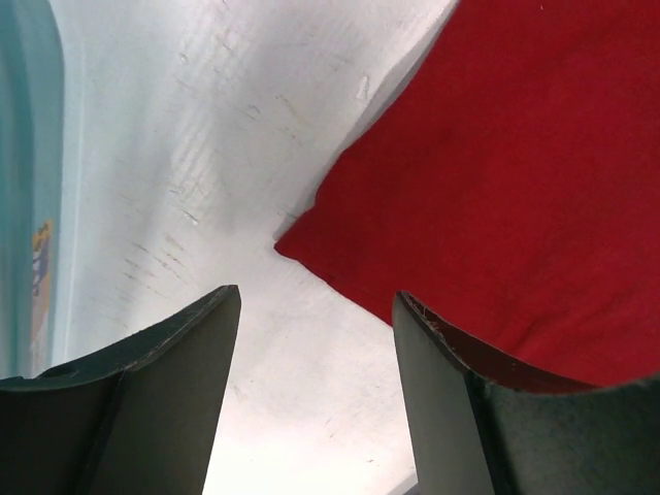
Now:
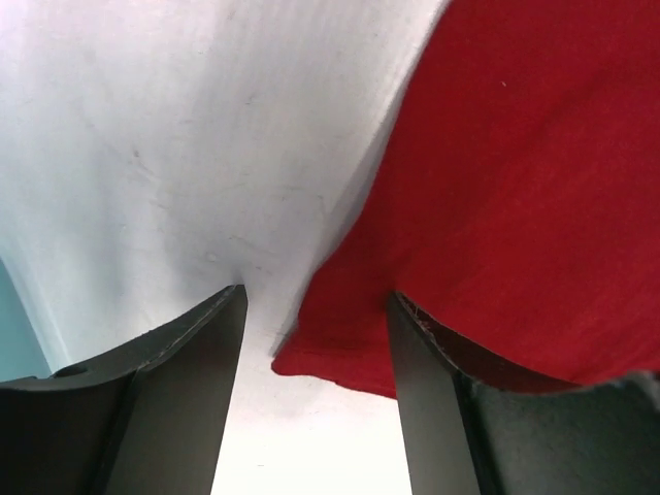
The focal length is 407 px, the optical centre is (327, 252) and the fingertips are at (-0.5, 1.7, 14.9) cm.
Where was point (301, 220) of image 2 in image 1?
[345, 95]
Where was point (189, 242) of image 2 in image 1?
[237, 91]
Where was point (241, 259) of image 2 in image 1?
[280, 122]
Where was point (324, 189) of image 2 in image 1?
[372, 69]
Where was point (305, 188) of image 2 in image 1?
[357, 63]
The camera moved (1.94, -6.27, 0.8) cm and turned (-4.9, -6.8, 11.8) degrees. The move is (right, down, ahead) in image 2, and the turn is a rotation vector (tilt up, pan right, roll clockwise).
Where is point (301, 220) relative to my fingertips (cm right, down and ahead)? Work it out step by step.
In image 1: (345, 95)
Lens distortion: small
Without the rotation = (345, 95) rotated by (4.9, 6.8, -11.8) degrees = (357, 47)
Parallax in y = 47 − 220 = -173 px
Pixels from centre = 47 − 252 = -205 px
Depth = (focal length × move down − pixels from centre × move ahead) ÷ parallax = (407 × (-6.27) − (-205) × 0.8) ÷ (-173) = (-2551.89 − (-164)) ÷ (-173) = -2387.89 ÷ (-173) = 13.8 cm
Right of the camera = (x − centre x) × depth ÷ focal length = (301 − 327) × 13.8 ÷ 407 = -0.9 cm
Down from the camera = (y − centre y) × depth ÷ focal length = (220 − 252) × 13.8 ÷ 407 = -1.1 cm
From the fingertips = (right, down, depth) − fingertips = (-0.9, -1.1, 13.8) − (-0.5, 1.7, 14.9) = (-0.4, -2.8, -1.1) cm
Is that point where the fingertips would close? no
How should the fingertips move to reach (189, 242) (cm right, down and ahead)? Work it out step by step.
In image 1: (237, 91)
Lens distortion: small
Without the rotation = (237, 91) rotated by (4.9, 6.8, -11.8) degrees = (249, 71)
Parallax in y = 71 − 242 = -171 px
Pixels from centre = 71 − 252 = -181 px
Depth = (focal length × move down − pixels from centre × move ahead) ÷ parallax = (407 × (-6.27) − (-181) × 0.8) ÷ (-171) = (-2551.89 − (-144.8)) ÷ (-171) = -2407.09 ÷ (-171) = 14.1 cm
Right of the camera = (x − centre x) × depth ÷ focal length = (189 − 327) × 14.1 ÷ 407 = -4.8 cm
Down from the camera = (y − centre y) × depth ÷ focal length = (242 − 252) × 14.1 ÷ 407 = -0.3 cm
From the fingertips = (right, down, depth) − fingertips = (-4.8, -0.3, 14.1) − (-0.5, 1.7, 14.9) = (-4.3, -2.0, -0.8) cm
Is that point where the fingertips would close? no
